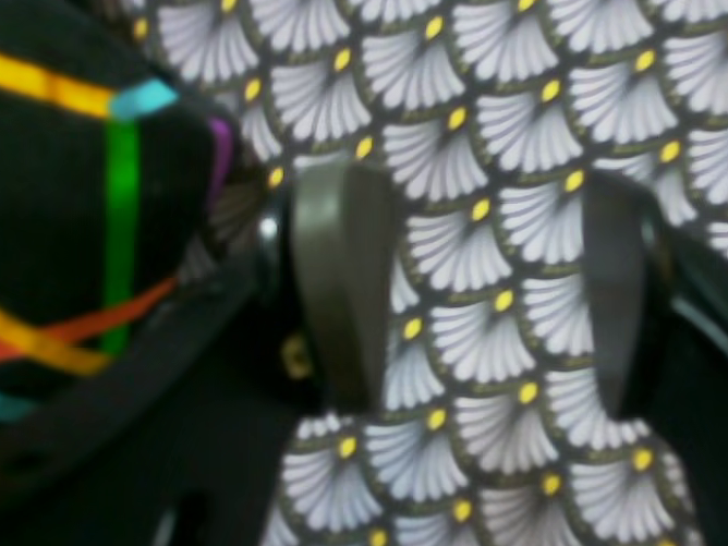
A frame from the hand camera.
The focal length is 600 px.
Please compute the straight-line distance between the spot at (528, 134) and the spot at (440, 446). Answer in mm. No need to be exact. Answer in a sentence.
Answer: The spot at (528, 134) and the spot at (440, 446) sit about 92 mm from each other.
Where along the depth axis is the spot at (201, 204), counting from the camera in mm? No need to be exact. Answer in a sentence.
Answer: The depth of the spot at (201, 204) is 174 mm.
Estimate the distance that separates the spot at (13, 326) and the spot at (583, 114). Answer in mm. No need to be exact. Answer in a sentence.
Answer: Measured point to point, the spot at (13, 326) and the spot at (583, 114) are 154 mm apart.
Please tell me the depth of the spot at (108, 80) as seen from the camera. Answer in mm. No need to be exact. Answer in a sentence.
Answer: The distance from the camera to the spot at (108, 80) is 161 mm.
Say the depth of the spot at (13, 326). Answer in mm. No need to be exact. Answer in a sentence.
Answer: The range from the camera to the spot at (13, 326) is 163 mm.
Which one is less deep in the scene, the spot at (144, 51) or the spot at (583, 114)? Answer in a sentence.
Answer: Of the spot at (144, 51) and the spot at (583, 114), the camera is closer to the spot at (583, 114).
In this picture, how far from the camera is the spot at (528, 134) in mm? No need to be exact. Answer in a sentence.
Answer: From the lens, the spot at (528, 134) is about 161 mm away.
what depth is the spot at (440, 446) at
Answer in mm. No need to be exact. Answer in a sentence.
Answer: From the lens, the spot at (440, 446) is about 170 mm away.
